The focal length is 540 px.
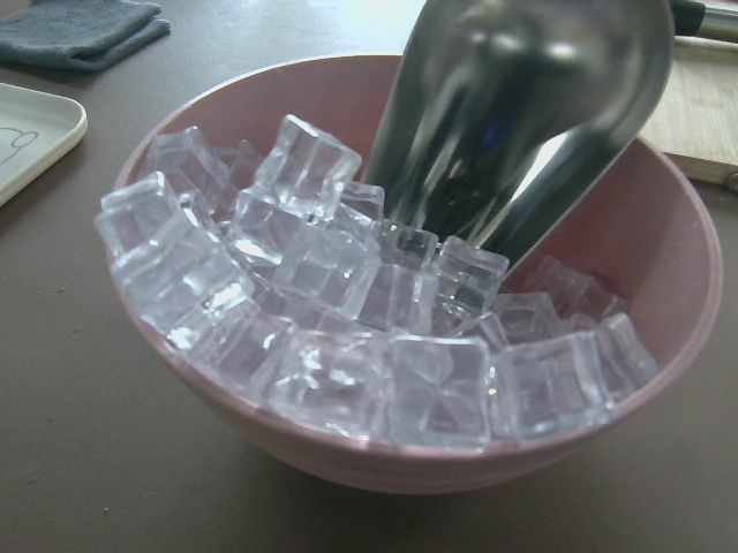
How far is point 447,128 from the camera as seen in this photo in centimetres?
19.5

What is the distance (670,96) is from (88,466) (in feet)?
1.401

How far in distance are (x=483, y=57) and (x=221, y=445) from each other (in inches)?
7.11

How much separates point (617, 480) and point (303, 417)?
0.152m

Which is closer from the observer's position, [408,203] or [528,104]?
[528,104]

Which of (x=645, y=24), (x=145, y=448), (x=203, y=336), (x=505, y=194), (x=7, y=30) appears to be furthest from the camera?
(x=7, y=30)

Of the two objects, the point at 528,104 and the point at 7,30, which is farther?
the point at 7,30

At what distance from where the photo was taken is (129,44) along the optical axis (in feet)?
1.440

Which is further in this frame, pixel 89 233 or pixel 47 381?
pixel 89 233

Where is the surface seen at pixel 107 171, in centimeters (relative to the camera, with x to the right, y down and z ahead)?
(-16.6, -6.9, 34.0)

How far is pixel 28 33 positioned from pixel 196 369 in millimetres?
446

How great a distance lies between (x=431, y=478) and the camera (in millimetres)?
135

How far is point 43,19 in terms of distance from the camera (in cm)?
45.7

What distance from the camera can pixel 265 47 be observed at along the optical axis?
0.454m

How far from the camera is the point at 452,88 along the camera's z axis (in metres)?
0.189

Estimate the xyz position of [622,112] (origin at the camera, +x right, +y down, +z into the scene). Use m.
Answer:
(0.085, -0.057, 0.181)

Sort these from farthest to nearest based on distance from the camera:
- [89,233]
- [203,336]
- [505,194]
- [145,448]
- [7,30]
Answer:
[7,30]
[89,233]
[145,448]
[505,194]
[203,336]

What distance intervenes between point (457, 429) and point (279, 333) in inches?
2.21

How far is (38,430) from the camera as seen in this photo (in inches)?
8.89

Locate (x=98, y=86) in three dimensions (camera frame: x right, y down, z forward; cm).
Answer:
(-20.5, -14.6, 40.6)

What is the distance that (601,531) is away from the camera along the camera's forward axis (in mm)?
206

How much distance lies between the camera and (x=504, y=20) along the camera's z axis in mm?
174

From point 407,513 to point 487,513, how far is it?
3.1 centimetres
